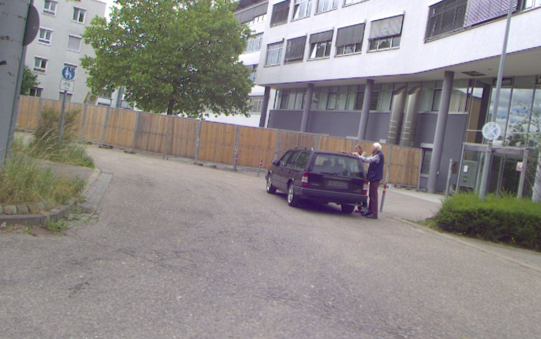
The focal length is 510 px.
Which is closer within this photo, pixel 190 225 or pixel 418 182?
pixel 190 225

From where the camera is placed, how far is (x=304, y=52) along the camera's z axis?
40.2 meters

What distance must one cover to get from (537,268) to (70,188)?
304 inches

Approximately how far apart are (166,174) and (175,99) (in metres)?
19.7

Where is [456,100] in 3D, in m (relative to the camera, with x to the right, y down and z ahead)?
(10.63, -3.81, 28.86)

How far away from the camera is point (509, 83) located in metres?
26.8

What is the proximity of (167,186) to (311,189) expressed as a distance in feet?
13.2

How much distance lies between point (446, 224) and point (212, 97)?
90.1 ft

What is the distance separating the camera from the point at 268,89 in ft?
154

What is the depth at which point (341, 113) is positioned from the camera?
37.9 meters

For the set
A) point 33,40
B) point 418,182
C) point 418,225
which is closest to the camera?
point 33,40

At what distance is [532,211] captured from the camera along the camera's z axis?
10874mm

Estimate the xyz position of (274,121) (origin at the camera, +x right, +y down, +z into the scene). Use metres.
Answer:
(0.33, -4.28, 47.18)

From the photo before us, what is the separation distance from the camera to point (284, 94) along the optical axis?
4635 cm

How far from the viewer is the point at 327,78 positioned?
36980mm

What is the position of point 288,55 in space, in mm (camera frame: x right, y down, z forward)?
(1567, -9339, 43418)

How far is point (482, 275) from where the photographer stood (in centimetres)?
739

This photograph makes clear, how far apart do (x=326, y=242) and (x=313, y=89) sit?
32.8 meters

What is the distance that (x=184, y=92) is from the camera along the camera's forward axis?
37320 millimetres

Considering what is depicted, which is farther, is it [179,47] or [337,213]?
[179,47]

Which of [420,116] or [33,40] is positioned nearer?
[33,40]

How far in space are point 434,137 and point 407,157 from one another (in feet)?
11.9

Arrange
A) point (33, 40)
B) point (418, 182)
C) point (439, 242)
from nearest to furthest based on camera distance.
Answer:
1. point (33, 40)
2. point (439, 242)
3. point (418, 182)
